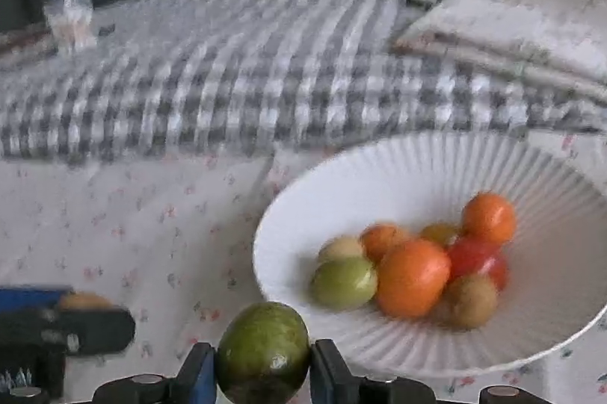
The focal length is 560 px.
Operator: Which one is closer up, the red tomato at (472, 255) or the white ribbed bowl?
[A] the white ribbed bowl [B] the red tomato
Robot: [B]
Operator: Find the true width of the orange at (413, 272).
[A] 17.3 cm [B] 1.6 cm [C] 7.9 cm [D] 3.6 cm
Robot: [D]
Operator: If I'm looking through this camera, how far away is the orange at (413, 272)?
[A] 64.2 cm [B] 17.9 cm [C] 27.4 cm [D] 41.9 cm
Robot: [C]
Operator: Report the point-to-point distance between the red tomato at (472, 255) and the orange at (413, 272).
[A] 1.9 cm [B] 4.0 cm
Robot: [B]
